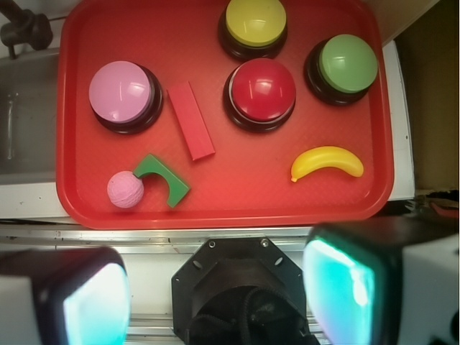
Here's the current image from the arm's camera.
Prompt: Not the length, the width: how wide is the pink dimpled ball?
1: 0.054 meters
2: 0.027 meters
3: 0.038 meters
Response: 3

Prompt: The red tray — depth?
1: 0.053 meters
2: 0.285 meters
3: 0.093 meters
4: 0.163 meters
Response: 2

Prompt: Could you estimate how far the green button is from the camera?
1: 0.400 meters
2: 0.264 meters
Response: 2

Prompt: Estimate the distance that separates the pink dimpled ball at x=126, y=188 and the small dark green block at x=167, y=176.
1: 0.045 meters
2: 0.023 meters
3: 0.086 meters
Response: 1

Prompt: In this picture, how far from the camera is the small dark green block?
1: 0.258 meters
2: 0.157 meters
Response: 1

